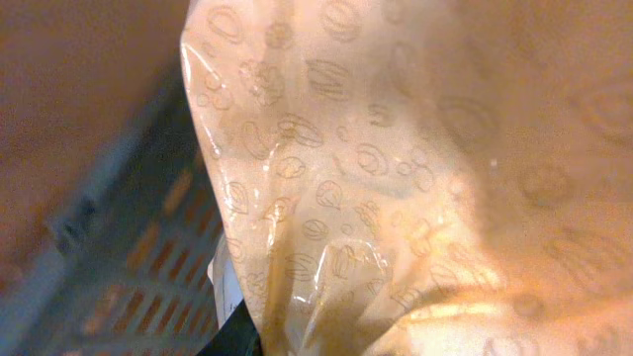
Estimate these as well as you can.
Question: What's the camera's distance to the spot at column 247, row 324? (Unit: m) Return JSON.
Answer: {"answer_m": 0.066}

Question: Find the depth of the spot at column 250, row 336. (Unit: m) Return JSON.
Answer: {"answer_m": 0.063}

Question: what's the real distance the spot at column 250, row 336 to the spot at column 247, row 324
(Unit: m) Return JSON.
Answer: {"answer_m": 0.004}

